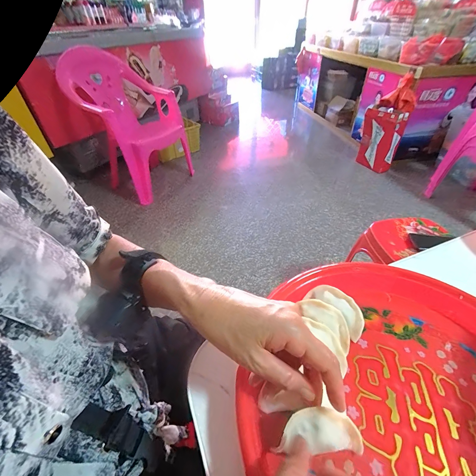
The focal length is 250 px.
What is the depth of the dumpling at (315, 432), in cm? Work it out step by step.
Edges: (274, 450), (363, 449)
True size ≈ 7.9 cm
Apparent size = √((363 - 274)² + (450 - 449)²) = 89 px
Distance from the camera = focal length · true size / apparent size = 250 · 7.9 / 89 = 22.2 cm
